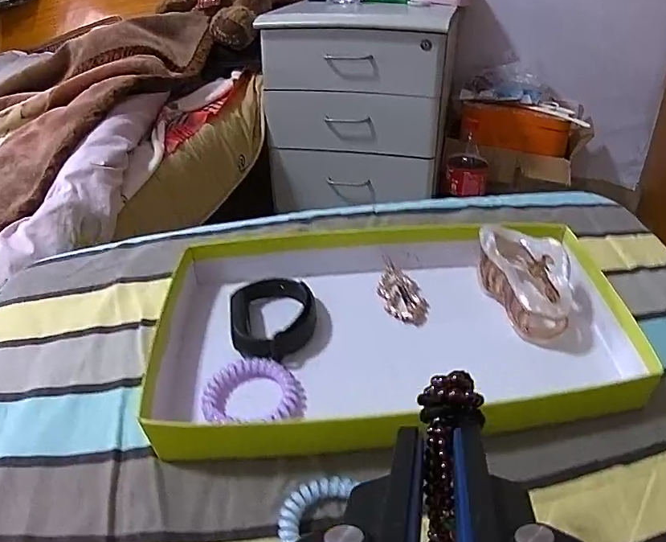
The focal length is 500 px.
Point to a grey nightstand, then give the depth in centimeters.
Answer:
[353,112], 101.0 centimeters

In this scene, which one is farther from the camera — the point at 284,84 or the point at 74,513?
the point at 284,84

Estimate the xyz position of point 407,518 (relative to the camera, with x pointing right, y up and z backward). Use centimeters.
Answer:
(1.2, -4.4, -8.0)

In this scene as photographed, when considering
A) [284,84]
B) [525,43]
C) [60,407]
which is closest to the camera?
[60,407]

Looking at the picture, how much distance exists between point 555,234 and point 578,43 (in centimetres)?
114.7

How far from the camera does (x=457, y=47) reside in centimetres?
127.8

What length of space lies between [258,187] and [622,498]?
1133 millimetres

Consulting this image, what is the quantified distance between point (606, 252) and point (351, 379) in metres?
0.242

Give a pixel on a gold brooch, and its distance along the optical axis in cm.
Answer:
(402, 298), 32.0 cm

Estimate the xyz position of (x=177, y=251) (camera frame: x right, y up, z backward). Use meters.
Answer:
(-0.126, 0.017, -0.386)

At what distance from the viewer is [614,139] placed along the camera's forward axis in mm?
1277

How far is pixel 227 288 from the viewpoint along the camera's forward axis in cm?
34.4

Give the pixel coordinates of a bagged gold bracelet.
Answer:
(531, 293)

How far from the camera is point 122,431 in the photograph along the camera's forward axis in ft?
0.825

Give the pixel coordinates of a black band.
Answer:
[272,314]

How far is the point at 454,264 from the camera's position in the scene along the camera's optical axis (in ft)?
1.144

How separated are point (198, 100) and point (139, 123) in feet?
0.636

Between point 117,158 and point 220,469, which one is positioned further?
point 117,158

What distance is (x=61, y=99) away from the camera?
888mm

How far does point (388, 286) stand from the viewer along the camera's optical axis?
0.328 meters

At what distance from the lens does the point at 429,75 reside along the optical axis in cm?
91.8

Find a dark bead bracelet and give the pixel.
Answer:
(443, 483)

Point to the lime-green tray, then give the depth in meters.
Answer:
(362, 429), 0.220 meters
